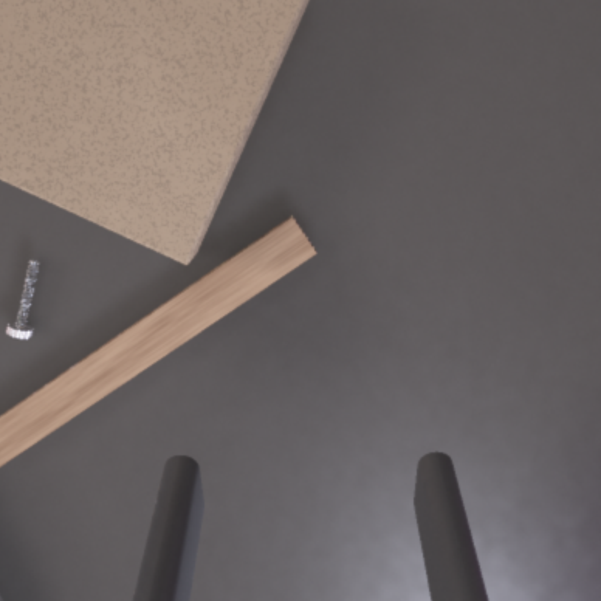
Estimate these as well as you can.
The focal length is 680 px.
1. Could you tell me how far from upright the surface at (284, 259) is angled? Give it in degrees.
90
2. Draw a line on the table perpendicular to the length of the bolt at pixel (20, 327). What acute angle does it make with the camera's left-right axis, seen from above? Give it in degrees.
21
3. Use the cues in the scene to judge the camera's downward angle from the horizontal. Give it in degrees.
76
